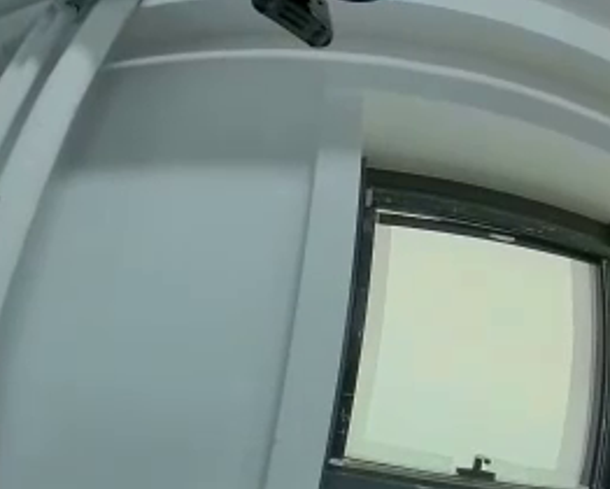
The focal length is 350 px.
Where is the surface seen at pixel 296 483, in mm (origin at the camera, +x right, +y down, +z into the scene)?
(2, 400, 507)

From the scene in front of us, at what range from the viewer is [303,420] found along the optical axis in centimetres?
56.0

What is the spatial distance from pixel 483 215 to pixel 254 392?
890 millimetres

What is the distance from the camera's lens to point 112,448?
53.7cm

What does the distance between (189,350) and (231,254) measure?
8.50 inches

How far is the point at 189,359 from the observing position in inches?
24.61

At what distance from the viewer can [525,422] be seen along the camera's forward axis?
898 mm

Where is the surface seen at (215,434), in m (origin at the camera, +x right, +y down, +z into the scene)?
(-0.158, 0.341, 0.559)

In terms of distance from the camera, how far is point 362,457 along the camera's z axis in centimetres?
83.9

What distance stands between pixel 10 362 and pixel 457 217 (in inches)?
50.75

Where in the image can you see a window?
[480, 357]

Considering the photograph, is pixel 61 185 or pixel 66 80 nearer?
pixel 66 80

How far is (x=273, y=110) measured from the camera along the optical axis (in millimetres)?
912

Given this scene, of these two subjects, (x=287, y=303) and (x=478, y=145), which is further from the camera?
(x=478, y=145)

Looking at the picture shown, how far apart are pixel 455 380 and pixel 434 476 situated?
27.6 cm

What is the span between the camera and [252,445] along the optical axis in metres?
0.551

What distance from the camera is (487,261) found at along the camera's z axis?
1098 mm

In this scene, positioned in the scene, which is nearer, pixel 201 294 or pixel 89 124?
pixel 201 294
